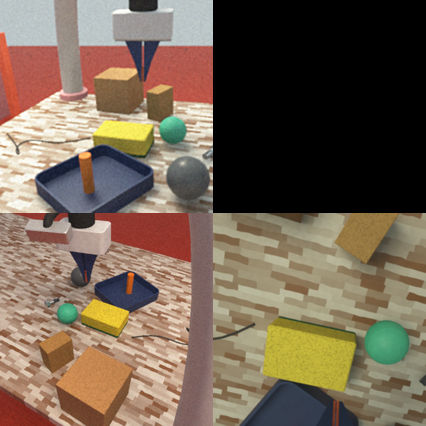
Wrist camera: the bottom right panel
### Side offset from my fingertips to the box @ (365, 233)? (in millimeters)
Right: 26mm.

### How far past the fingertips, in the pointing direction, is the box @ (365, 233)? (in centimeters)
6.6cm.

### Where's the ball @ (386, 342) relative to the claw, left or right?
Right.

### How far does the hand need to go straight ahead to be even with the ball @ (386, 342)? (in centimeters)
8.3cm.

